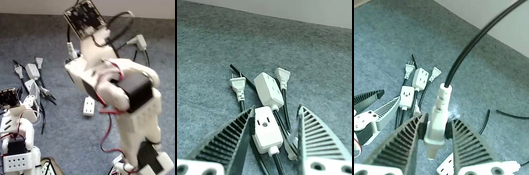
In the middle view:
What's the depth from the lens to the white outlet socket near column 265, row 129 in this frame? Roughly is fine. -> 18 centimetres
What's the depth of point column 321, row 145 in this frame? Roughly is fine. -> 9 centimetres
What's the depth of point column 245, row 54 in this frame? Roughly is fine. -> 30 centimetres
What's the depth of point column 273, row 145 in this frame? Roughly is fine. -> 17 centimetres
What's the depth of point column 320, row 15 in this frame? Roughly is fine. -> 40 centimetres
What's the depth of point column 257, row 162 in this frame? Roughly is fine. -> 18 centimetres
